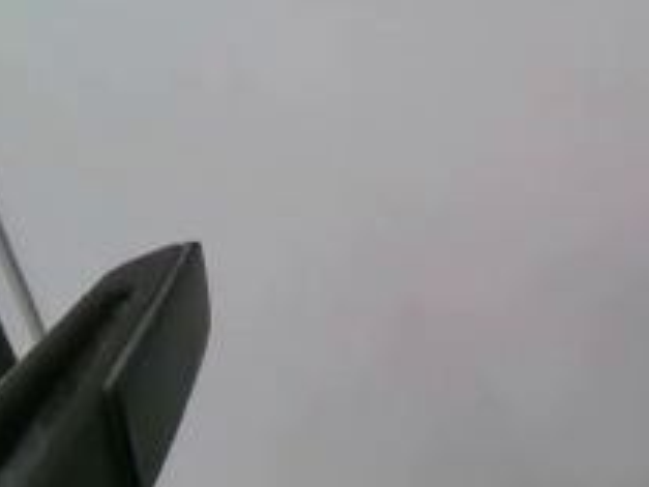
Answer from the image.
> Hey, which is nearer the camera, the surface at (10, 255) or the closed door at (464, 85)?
the closed door at (464, 85)
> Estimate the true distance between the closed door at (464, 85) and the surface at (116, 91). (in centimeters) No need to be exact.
11 centimetres
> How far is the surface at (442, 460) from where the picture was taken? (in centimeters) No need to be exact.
40 centimetres
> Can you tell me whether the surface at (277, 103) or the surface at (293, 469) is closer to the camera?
the surface at (277, 103)
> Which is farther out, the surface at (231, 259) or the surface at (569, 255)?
the surface at (231, 259)
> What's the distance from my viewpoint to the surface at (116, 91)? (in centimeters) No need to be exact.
34 centimetres
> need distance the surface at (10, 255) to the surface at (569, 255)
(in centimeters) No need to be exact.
22 centimetres
